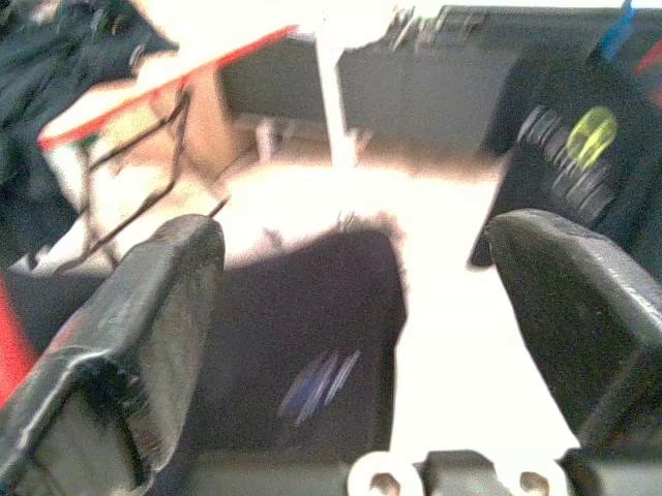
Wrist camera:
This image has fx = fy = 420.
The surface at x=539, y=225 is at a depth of 85 mm.
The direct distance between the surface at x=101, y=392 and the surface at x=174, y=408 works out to 15 mm.
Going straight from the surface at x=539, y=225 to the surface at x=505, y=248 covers 13 mm.
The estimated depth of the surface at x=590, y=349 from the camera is 67 mm.
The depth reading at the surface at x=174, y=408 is 71 mm.
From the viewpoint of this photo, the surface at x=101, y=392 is 58 mm away.
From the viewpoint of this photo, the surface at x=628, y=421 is 63 mm away.
